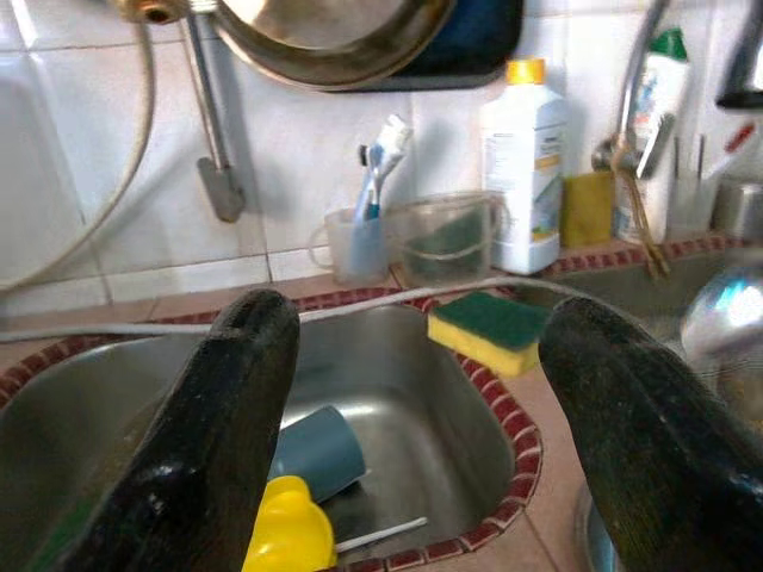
<question>Range to the blue cup?
a. 43 centimetres
b. 31 centimetres
c. 61 centimetres</question>
<answer>a</answer>
<question>Give me the direct distance from the blue cup at column 318, row 447 to the green-and-yellow sponge at column 489, row 328.
a. 39 centimetres
b. 19 centimetres</question>
<answer>b</answer>
<question>How broad is the blue cup?
a. 13 centimetres
b. 7 centimetres
c. 22 centimetres</question>
<answer>b</answer>
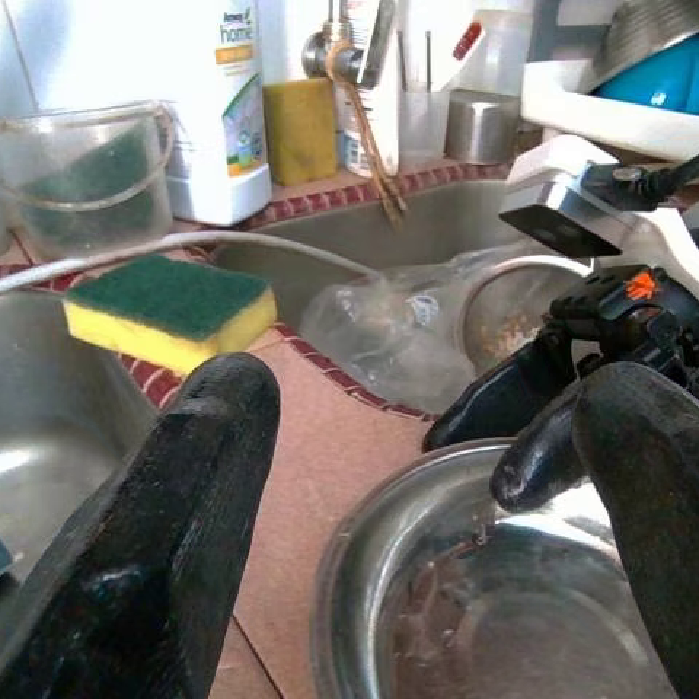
<question>Range to the bowl at column 452, row 596?
a. 9 centimetres
b. 19 centimetres
c. 41 centimetres</question>
<answer>b</answer>
<question>Give me the direct distance from the green-and-yellow sponge at column 163, row 312 to the bowl at column 452, row 596.
a. 20 centimetres
b. 34 centimetres</question>
<answer>a</answer>
